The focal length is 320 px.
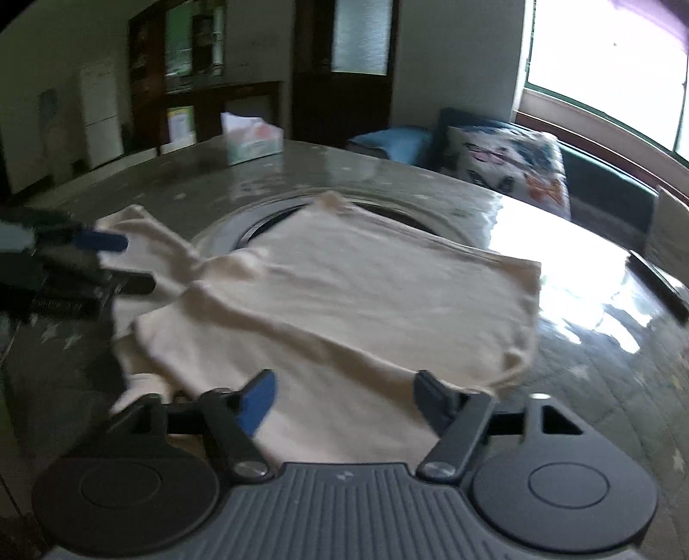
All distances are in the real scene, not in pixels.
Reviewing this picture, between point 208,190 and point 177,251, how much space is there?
18.8cm

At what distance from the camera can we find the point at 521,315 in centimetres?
24.8

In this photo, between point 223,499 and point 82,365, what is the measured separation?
8.84 inches

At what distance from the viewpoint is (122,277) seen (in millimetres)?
210

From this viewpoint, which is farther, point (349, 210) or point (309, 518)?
point (349, 210)

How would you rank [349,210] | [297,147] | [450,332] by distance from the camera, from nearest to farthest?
[450,332]
[349,210]
[297,147]

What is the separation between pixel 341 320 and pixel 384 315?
0.034 meters

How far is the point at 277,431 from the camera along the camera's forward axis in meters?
0.162

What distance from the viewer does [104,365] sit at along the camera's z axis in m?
0.186

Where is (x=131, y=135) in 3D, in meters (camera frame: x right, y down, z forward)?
(-2.969, -2.289, 3.303)

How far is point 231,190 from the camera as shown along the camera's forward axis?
0.433m

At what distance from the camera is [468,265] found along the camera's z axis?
1.016ft

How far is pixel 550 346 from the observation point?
22.9 cm

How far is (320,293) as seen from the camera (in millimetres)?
266

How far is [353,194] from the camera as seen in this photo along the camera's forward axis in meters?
0.439

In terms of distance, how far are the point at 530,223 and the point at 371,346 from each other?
36.9 centimetres

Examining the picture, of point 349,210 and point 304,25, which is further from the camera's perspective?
point 304,25

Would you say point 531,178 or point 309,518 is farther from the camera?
point 531,178

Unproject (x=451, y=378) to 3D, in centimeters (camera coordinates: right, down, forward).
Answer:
(7.0, 5.2, 19.8)

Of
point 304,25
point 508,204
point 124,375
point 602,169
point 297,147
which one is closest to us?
point 124,375

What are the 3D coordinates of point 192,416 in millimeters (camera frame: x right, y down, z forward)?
(-43, 33, 79)

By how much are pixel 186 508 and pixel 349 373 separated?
151mm

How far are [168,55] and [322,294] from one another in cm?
478.0
